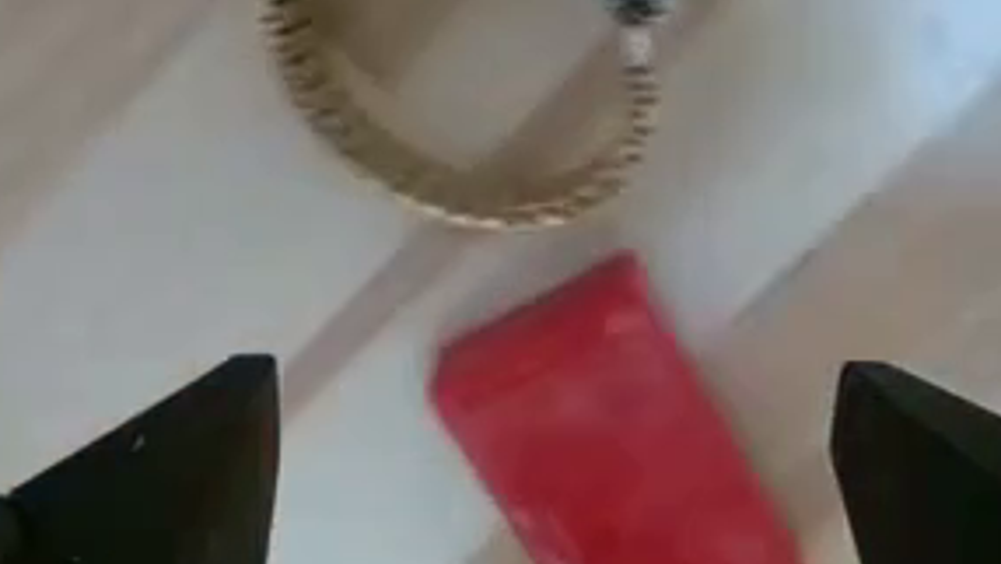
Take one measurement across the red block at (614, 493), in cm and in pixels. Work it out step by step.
Physical size: about 3.4 cm
Opposite edges: (527, 542), (726, 431)
Size in the image = sqrt((726 - 527)^2 + (542 - 431)^2) = 228 px
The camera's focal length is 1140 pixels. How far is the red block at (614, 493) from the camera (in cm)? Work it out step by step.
Depth = focal length * physical size / size in the image = 1140 * 3.4 / 228 = 17.0 cm
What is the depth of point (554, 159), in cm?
16.3
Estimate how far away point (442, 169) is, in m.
0.16
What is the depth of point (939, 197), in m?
0.16
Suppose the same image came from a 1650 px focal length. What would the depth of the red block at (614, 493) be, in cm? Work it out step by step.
Depth = focal length * physical size / size in the image = 1650 * 3.4 / 228 = 24.6 cm
